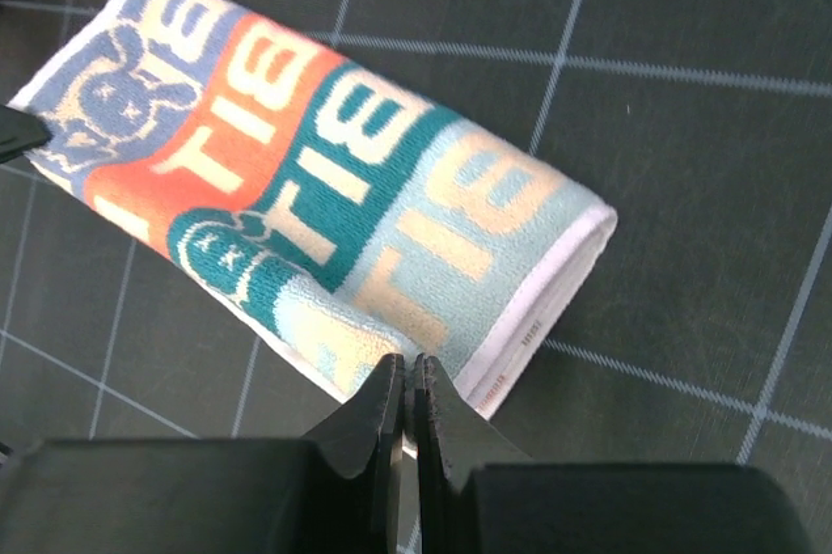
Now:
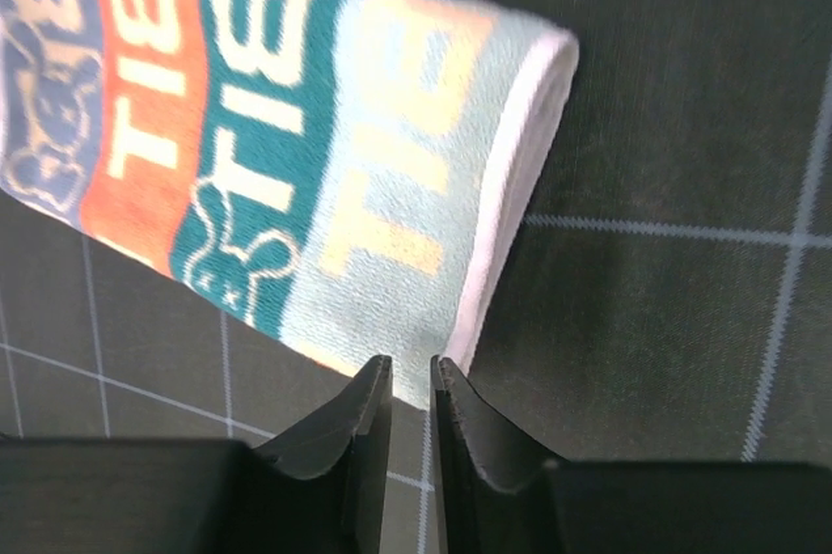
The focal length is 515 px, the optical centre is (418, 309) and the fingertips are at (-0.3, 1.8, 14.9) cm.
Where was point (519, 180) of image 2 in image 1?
[552, 297]
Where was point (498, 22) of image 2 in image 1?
[567, 183]
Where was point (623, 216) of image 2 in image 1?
[630, 361]
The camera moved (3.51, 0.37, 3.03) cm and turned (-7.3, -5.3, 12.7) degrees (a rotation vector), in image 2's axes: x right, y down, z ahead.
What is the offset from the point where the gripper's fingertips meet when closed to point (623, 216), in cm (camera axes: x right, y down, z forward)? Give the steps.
In image 1: (630, 361)
Lens distortion: small
Corrected for the turn = (630, 361) rotated by (7.3, 5.3, -12.7) degrees = (687, 241)
Disparity in x = 687 − 623 = 64 px
Pixels from centre = 687 − 418 = 269 px
Depth = (focal length × move right − pixels from centre × move ahead) ÷ disparity = (515 × 3.51 − 269 × 3.03) ÷ 64 = (1807.65 − 815.07) ÷ 64 = 992.58 ÷ 64 = 15.5 cm
Right of the camera = (x − centre x) × depth ÷ focal length = (623 − 418) × 15.5 ÷ 515 = 6.2 cm
Down from the camera = (y − centre y) × depth ÷ focal length = (216 − 309) × 15.5 ÷ 515 = -2.8 cm
Offset = (right, down, depth) − fingertips = (6.2, -2.8, 15.5) − (-0.3, 1.8, 14.9) = (6.5, -4.6, 0.6) cm
Between the fingers? no
